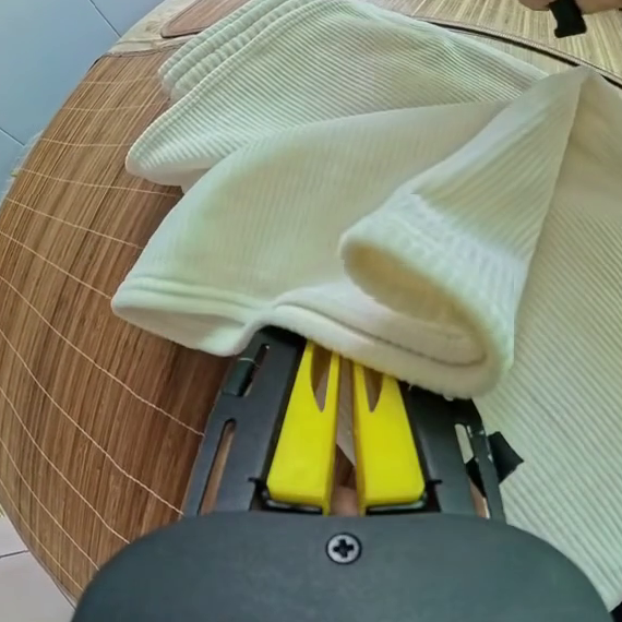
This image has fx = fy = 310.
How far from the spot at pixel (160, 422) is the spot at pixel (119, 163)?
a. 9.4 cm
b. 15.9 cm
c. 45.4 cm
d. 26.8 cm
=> c.
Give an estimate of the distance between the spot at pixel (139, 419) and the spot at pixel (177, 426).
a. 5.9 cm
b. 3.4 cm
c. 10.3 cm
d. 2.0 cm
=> a.
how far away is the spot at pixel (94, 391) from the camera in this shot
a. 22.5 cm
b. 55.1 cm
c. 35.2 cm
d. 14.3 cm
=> c.
